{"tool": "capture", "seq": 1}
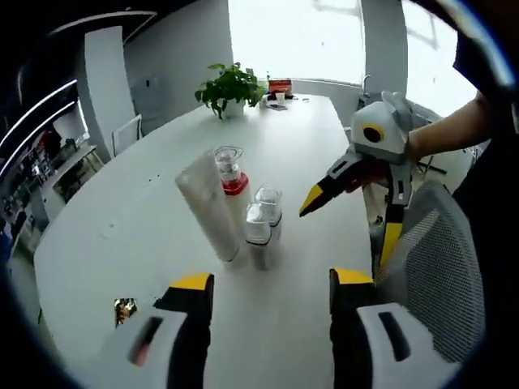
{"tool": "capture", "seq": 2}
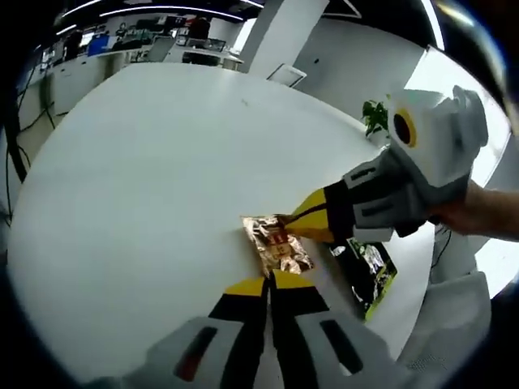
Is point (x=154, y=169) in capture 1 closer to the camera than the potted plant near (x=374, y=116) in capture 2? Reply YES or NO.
YES

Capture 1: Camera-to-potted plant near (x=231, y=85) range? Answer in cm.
75.7

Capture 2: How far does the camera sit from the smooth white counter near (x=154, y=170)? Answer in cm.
15.8

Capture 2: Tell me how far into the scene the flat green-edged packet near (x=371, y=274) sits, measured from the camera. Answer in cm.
16.6

